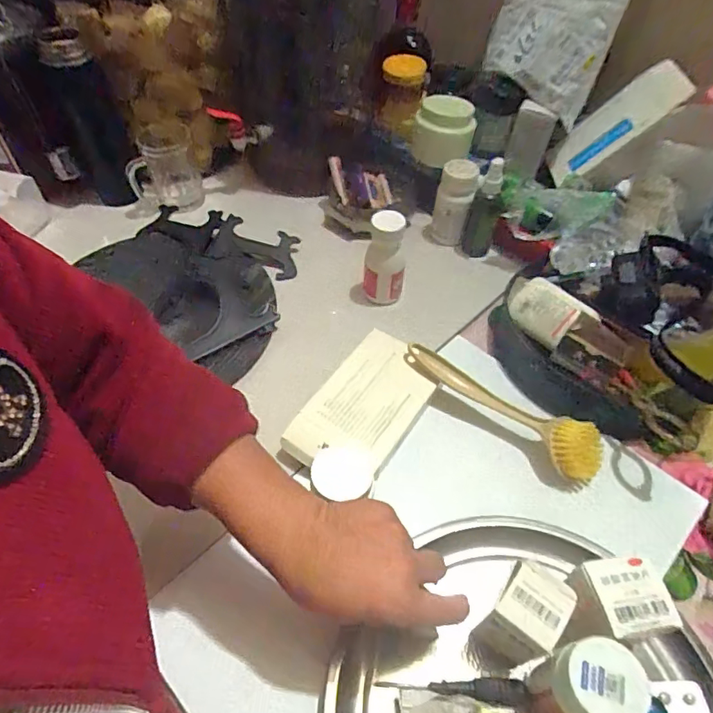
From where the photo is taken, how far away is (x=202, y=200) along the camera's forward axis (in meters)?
0.742

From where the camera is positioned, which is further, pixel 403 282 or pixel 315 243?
pixel 315 243

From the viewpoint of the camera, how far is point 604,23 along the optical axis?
611 mm

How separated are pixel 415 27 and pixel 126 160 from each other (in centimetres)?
44.6

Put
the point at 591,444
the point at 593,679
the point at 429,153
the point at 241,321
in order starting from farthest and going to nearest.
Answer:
the point at 429,153 → the point at 241,321 → the point at 591,444 → the point at 593,679

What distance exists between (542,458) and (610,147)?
0.425m

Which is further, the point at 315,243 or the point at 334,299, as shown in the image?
the point at 315,243

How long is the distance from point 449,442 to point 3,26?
2.315 feet

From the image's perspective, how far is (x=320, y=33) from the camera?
0.679 m

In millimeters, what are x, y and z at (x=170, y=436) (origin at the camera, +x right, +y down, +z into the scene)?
(-115, 50, 306)

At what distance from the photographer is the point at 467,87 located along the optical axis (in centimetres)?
73.2

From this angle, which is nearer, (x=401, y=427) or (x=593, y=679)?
(x=593, y=679)

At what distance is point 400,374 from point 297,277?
21.2 cm

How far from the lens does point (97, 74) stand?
24.49 inches

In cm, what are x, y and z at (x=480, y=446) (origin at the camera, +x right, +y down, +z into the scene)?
(12.7, 9.3, 51.9)

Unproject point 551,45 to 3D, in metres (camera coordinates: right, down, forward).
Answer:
(0.245, -0.391, 0.651)

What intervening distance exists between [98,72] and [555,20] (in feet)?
1.895

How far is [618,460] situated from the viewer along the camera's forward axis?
50.9 cm

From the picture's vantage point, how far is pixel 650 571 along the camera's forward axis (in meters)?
0.358

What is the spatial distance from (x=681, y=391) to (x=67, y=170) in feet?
2.575

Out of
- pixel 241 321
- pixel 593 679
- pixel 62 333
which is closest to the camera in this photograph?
pixel 62 333

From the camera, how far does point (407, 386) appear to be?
52.1 cm

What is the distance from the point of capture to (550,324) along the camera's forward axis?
0.548 m
